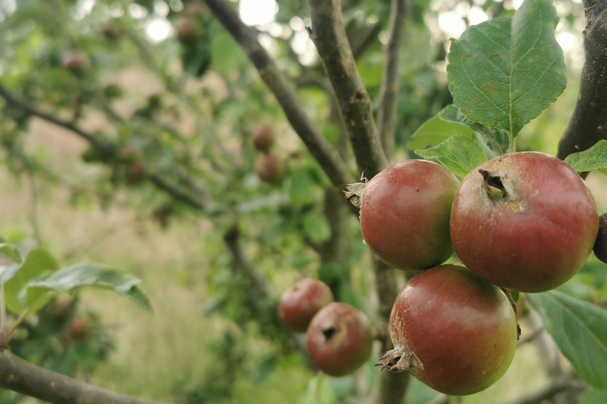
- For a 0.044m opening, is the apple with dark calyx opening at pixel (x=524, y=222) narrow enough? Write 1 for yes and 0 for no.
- 0
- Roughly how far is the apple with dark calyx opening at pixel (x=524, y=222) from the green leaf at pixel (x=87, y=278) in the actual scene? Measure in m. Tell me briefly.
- About 0.234m.
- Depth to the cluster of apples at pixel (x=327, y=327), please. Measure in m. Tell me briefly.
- Maybe 0.382m.
